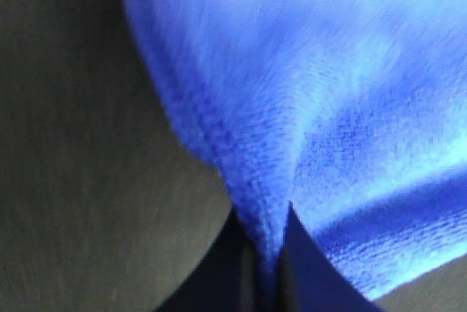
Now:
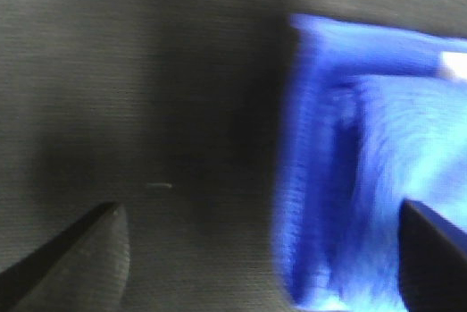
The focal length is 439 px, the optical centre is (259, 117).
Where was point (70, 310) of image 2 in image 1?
on the gripper
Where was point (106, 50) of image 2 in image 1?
out of view
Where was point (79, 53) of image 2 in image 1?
out of view
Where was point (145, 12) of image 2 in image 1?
out of view
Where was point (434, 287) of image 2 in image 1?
on the gripper
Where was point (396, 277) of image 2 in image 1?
on the gripper
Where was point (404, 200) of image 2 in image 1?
on the gripper
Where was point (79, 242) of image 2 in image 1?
on the gripper
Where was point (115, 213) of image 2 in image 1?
on the gripper
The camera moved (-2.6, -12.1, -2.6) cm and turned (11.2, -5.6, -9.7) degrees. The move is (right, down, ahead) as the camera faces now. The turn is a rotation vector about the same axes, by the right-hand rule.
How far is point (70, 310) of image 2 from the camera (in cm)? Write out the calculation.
Match in image 1: it moves with the camera, so can't triangulate
Depth ~ 8.7 cm
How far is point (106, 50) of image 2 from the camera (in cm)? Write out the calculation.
Match in image 1: out of view, so can't triangulate
Depth ~ 13.6 cm
